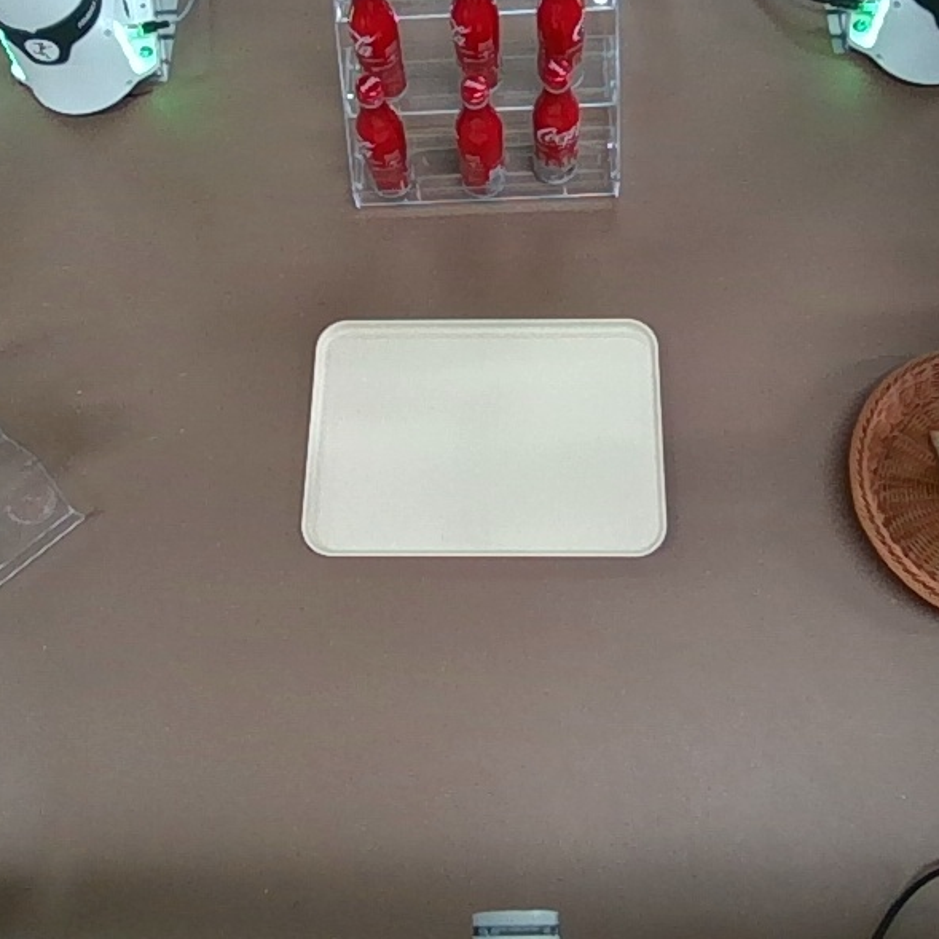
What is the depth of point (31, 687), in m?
1.040
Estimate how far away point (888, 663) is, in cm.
101.5
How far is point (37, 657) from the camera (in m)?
1.056
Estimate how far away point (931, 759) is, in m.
0.979
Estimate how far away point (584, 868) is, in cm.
96.0
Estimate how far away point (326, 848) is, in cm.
97.7
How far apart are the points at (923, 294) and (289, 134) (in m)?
0.763
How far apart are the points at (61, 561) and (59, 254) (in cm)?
36.6
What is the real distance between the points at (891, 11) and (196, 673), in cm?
105.9
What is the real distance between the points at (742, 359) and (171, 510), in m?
0.631
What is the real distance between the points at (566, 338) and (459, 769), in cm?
45.6
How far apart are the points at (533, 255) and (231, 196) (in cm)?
36.8
